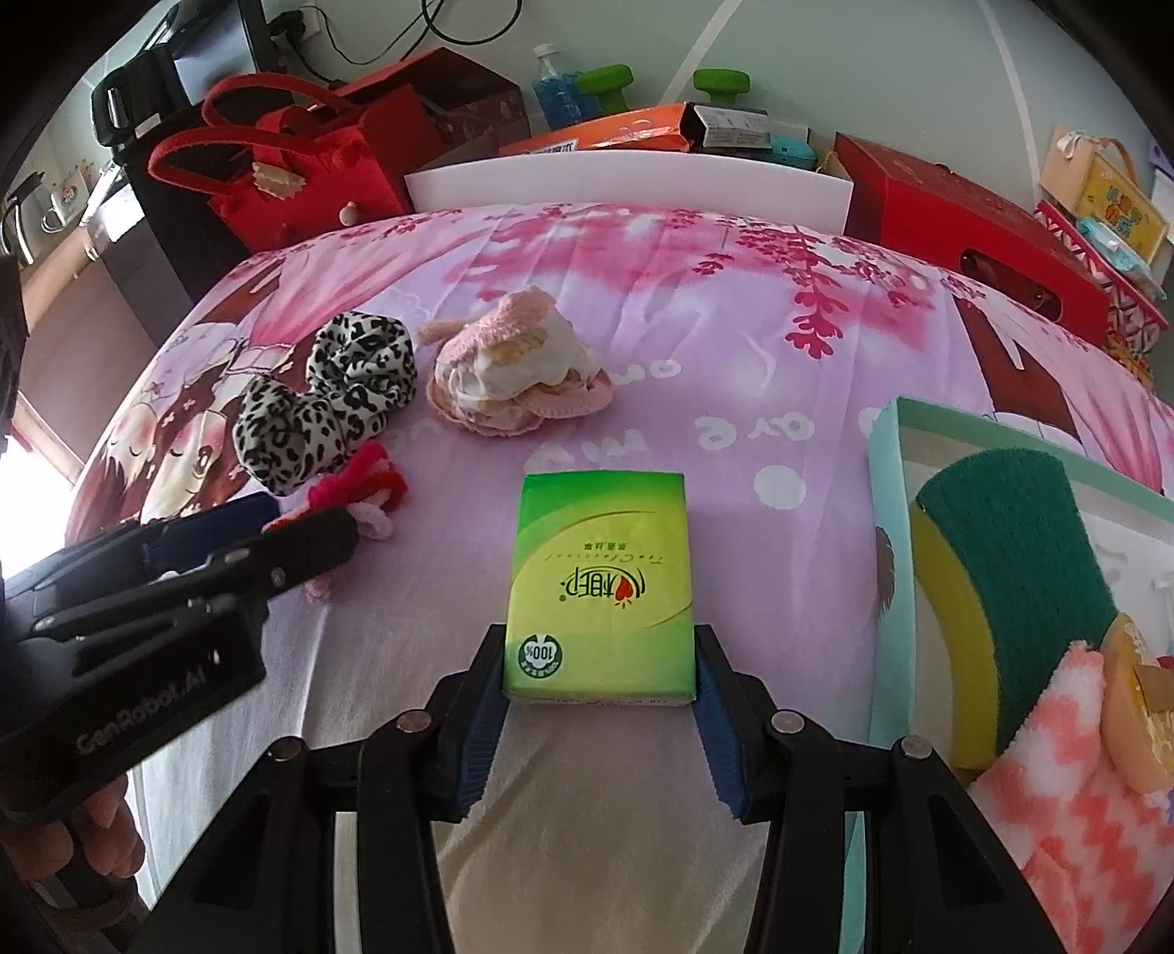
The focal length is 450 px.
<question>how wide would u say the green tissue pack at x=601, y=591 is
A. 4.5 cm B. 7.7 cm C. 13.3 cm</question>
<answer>A</answer>
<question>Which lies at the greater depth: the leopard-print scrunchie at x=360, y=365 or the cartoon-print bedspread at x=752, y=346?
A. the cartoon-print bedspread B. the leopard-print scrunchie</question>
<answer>A</answer>
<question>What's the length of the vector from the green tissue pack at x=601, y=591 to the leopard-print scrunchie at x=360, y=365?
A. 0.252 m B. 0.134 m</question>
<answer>B</answer>
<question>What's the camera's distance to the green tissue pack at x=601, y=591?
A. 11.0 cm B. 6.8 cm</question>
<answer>A</answer>
